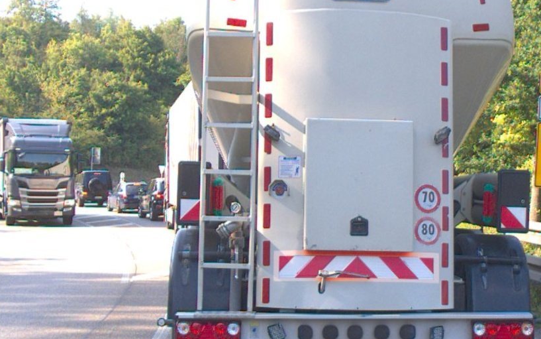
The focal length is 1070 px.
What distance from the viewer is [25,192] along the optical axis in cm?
4039

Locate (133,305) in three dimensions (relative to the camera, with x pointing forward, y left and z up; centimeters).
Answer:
(1454, 183, -174)

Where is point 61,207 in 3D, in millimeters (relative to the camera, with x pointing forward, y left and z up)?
(40765, 7747, -1348)

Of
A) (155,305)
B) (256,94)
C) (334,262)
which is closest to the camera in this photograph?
(334,262)

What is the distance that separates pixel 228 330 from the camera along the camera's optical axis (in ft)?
23.2

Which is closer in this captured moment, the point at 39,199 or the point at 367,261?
the point at 367,261

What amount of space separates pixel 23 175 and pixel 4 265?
18.6 metres

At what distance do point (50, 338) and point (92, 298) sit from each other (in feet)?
13.9

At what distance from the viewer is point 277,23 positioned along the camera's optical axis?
7.49 m

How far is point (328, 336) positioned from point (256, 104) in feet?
5.22

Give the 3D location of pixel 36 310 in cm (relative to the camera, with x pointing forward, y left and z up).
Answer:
(1408, 301, -173)

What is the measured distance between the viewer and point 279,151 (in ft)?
24.2

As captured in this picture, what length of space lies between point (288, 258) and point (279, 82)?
3.83ft

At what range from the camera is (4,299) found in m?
15.3

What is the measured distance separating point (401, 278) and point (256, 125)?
1573 mm

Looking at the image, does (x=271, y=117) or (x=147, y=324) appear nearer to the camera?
(x=271, y=117)

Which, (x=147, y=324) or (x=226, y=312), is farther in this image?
(x=147, y=324)

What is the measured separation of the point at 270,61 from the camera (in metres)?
7.44

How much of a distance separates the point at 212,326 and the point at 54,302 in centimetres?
831

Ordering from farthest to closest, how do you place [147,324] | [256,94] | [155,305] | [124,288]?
1. [124,288]
2. [155,305]
3. [147,324]
4. [256,94]

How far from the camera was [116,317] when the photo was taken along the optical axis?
12998 mm

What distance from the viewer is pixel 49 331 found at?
11809 millimetres

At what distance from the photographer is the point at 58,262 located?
76.4 ft
